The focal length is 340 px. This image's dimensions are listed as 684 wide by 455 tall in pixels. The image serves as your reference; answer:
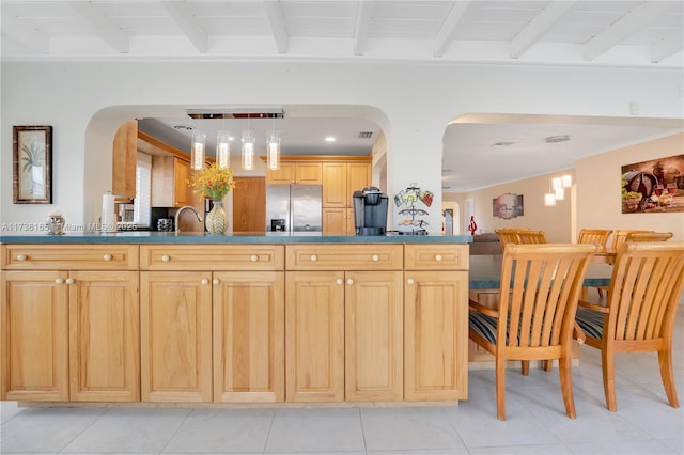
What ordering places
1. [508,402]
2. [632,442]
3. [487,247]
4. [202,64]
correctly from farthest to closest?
[487,247]
[202,64]
[508,402]
[632,442]

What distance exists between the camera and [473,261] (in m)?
2.74

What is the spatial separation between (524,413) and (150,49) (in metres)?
3.27

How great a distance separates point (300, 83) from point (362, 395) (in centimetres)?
208

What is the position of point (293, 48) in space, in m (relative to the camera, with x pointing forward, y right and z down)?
(2.37, -0.33, -1.23)

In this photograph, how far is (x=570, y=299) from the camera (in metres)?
1.85

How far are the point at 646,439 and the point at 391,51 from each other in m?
2.64

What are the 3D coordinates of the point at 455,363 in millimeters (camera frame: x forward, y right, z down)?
(1909, 632, 756)

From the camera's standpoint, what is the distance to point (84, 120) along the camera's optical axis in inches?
94.7

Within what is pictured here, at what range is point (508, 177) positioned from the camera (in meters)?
9.45

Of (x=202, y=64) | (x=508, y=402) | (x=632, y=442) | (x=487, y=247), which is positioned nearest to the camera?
(x=632, y=442)

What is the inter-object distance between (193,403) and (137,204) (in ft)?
11.2

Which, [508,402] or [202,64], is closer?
[508,402]

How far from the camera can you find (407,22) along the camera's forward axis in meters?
2.21

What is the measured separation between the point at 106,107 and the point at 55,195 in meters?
0.71

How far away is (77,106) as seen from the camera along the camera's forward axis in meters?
2.41

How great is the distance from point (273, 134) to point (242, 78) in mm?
441

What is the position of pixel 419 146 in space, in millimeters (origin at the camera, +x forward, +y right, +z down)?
(2463, 555, -578)

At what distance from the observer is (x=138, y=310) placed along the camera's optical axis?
1.86m

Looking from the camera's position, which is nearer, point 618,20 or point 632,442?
point 632,442

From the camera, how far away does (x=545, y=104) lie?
98.8 inches

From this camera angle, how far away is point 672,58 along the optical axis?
251 cm

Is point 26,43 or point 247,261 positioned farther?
point 26,43
